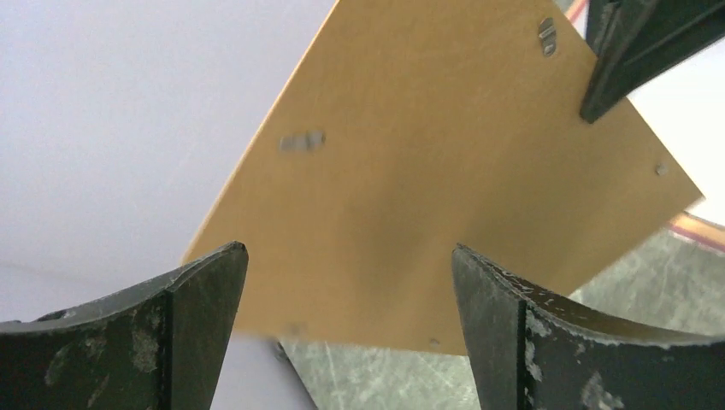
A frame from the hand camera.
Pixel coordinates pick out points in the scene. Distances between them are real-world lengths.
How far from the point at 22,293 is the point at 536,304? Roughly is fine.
About 613 mm, straight-line.

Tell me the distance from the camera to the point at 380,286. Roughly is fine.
I'd estimate 273 mm.

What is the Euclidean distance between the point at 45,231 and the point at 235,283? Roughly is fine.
It's about 548 mm.

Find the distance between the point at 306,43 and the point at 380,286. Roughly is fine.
roughly 466 mm

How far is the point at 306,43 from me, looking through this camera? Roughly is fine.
It's roughly 592 mm from the lens.

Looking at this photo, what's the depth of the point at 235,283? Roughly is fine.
It's 138 mm away.

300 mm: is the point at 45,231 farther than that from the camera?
Yes.

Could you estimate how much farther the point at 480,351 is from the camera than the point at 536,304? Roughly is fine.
28 mm more distance.

